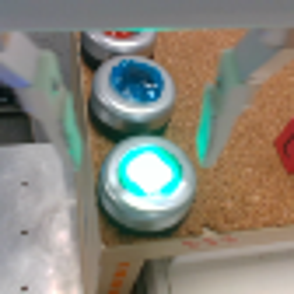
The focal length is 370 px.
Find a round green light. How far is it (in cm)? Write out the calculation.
Position in the image: (145, 176)
Endpoints: (99, 185), (194, 185)
Size in pixels = 194 - 99 = 95 px
Real size ≈ 6.3 cm
Distance = focal length · real size / size in pixels = 370 · 6.3 / 95 = 24.5 cm
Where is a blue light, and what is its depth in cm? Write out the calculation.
Position in the image: (131, 89)
Endpoints: (92, 98), (173, 98)
Size in pixels = 173 - 92 = 81 px
Real size ≈ 6.2 cm
Distance = focal length · real size / size in pixels = 370 · 6.2 / 81 = 28.3 cm
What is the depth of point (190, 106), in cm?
34.1
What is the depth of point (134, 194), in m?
0.240
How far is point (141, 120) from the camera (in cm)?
28.2
